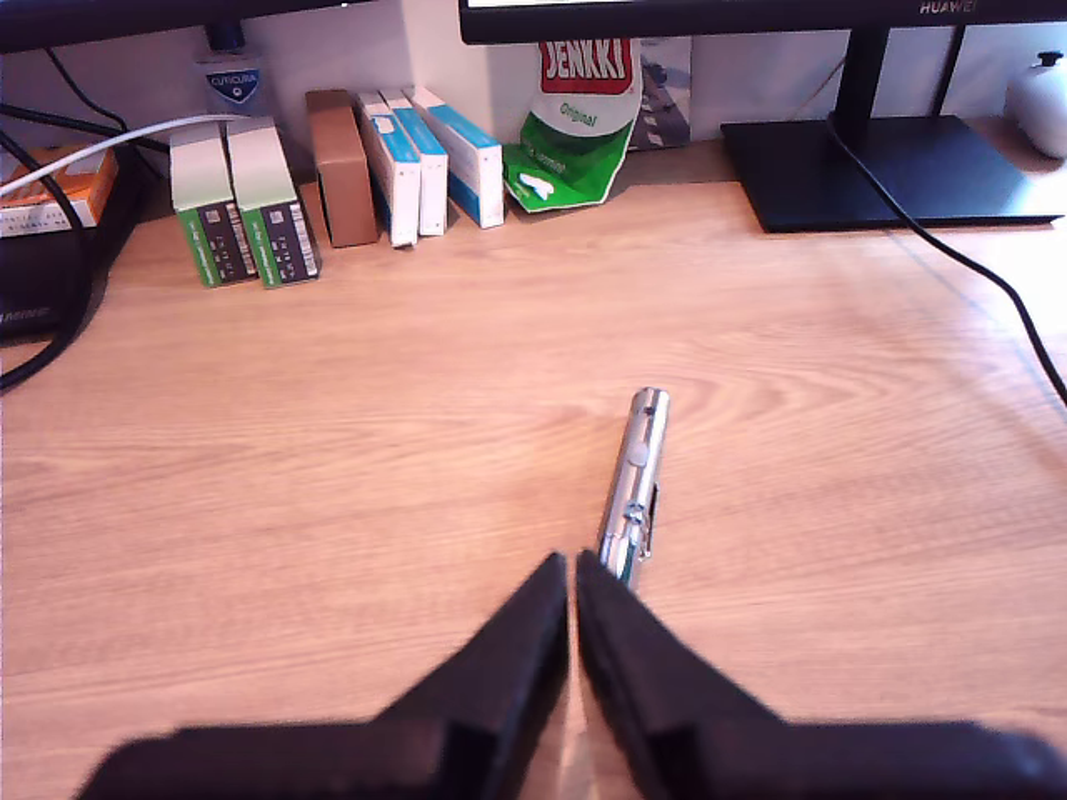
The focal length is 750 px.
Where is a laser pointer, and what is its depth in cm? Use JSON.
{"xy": [634, 490], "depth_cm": 28.7}
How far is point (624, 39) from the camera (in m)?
0.444
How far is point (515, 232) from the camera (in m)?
0.490
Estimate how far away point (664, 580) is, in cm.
26.8
